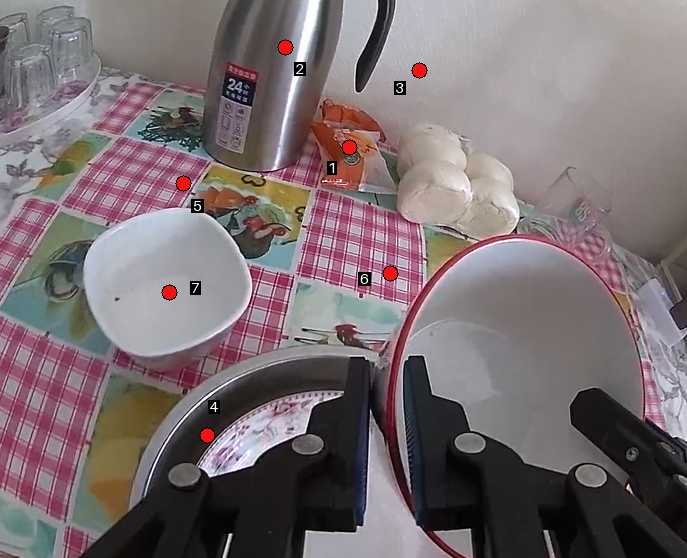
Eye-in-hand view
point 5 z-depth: 14.6 inches
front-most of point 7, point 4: point 4
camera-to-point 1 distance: 16.2 inches
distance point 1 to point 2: 5.3 inches
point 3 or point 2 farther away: point 3
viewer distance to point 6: 15.0 inches
